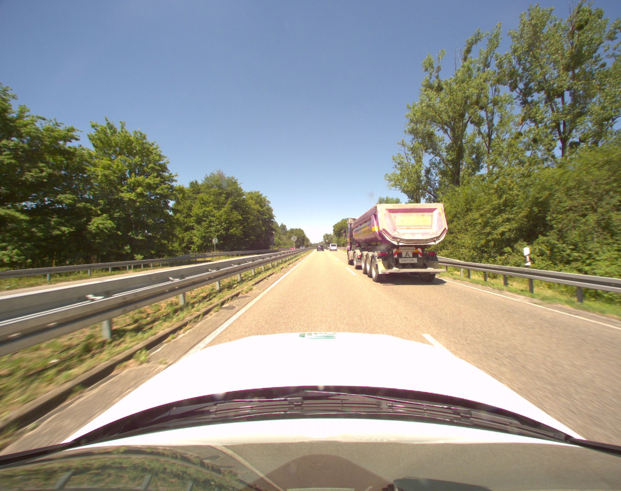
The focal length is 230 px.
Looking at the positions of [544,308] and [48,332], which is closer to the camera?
[48,332]

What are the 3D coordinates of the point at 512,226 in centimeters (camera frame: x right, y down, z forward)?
(918, -80, 1078)

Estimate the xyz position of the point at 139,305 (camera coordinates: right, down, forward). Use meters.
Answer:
(-2.95, 1.02, 3.91)

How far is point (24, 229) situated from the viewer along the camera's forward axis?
49.7 feet

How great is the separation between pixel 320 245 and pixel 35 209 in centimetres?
5260

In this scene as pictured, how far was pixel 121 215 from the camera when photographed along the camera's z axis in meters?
17.6

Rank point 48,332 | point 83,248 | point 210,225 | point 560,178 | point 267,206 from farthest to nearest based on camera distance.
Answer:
point 267,206 > point 210,225 > point 83,248 > point 560,178 > point 48,332

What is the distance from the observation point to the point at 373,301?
20.3 ft

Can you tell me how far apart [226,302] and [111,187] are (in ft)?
60.0

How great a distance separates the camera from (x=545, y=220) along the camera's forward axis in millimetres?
10306

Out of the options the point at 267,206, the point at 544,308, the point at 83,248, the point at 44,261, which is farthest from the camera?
the point at 267,206

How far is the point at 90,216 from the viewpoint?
670 inches

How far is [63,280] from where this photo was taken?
1190 centimetres

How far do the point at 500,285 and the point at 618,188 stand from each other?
20.8ft

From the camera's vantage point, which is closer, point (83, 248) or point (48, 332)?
point (48, 332)

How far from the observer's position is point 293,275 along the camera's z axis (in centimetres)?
1193

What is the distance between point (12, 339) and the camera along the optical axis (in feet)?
7.69

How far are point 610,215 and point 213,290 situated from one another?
14647 millimetres

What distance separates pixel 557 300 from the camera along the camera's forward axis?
19.6 ft

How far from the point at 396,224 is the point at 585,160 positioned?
9.43 meters

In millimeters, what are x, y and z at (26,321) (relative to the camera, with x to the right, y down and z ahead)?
(-3638, 965, 2930)

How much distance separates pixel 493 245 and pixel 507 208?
2585mm

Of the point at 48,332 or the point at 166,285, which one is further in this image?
the point at 166,285
